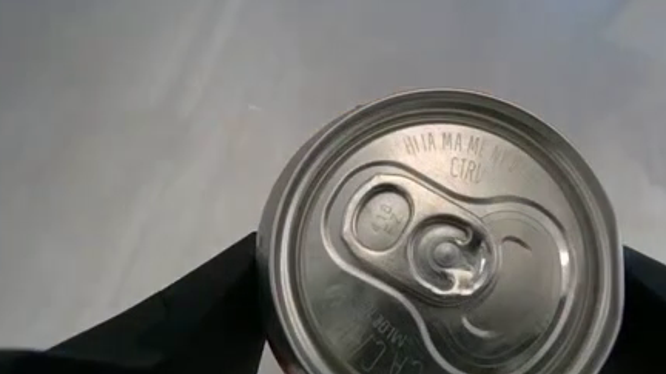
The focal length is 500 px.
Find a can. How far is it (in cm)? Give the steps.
Position in the image: (441, 248)
Endpoints: (259, 265), (620, 265)
Span in the image = 620 − 259 = 361 px
Real span ≈ 6.0 cm
Distance from the camera = focal length × real span ÷ span in the image = 500 × 6.0 ÷ 361 = 8.3 cm
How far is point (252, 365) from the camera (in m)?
0.10
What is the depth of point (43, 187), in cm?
23.0
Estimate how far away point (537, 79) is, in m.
0.33
